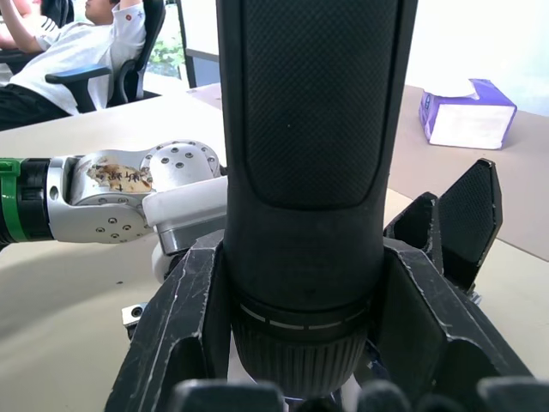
For the point at (x=25, y=350) and the point at (x=337, y=274), which is farther from the camera?
Answer: point at (x=25, y=350)
depth from camera for the point at (x=374, y=117)
Measure in m. Leave out the unit.
Answer: 0.060
How far off is the point at (x=545, y=319) from whoever took this picture (m)? Leave out the unit.
Answer: 0.235
I'd like the distance from the camera to the point at (x=20, y=228). Measure in m. Leave out the unit.
Answer: 0.210
Next, the distance between the point at (x=374, y=117) and the point at (x=337, y=274). Measure in m. Leave out the unit.
Answer: 0.032
Tell me the distance from the viewpoint to the point at (x=252, y=223). Measure in m. Leave out the unit.
Answer: 0.068
Depth reading at the point at (x=272, y=300) (m)? Leave out the unit.
Answer: 0.073
